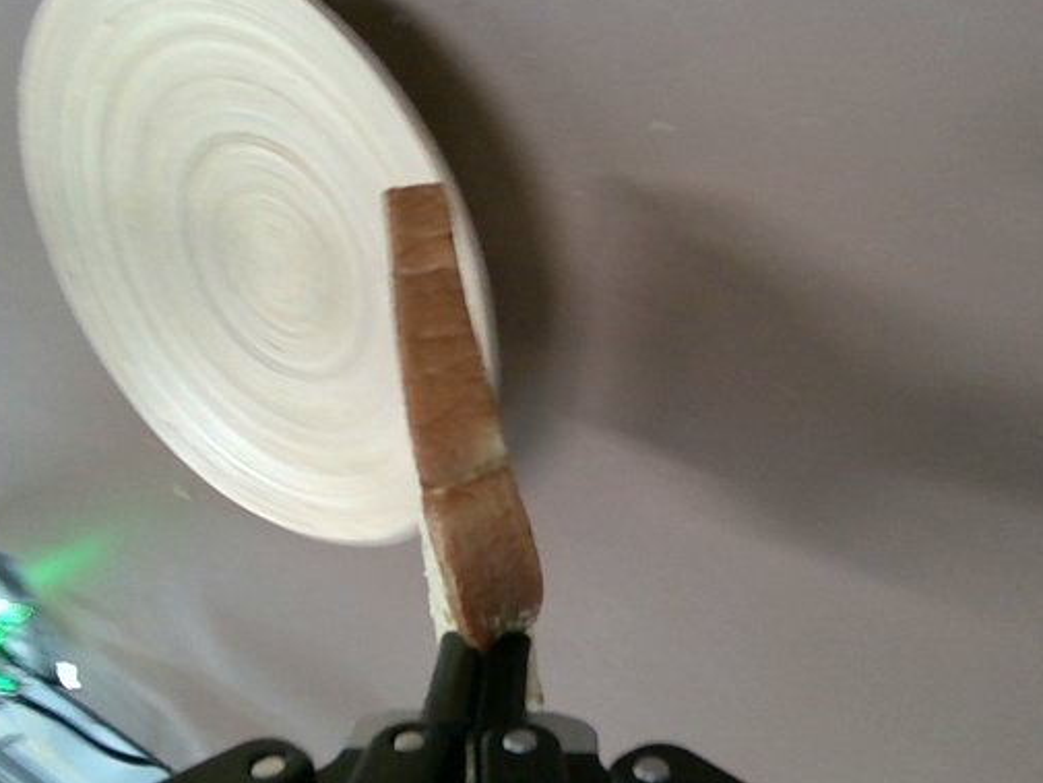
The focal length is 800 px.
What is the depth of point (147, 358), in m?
0.47
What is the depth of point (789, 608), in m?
0.35
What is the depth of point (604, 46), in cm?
28.3
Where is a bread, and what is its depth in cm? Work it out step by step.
Location: (480, 550)
Edge pixels: (409, 422), (497, 409)
Span in pixels = √((497 - 409)² + (422 - 409)²) = 89 px
True span ≈ 1.8 cm
Depth = focal length · true span / span in pixels = 800 · 1.8 / 89 = 16.2 cm
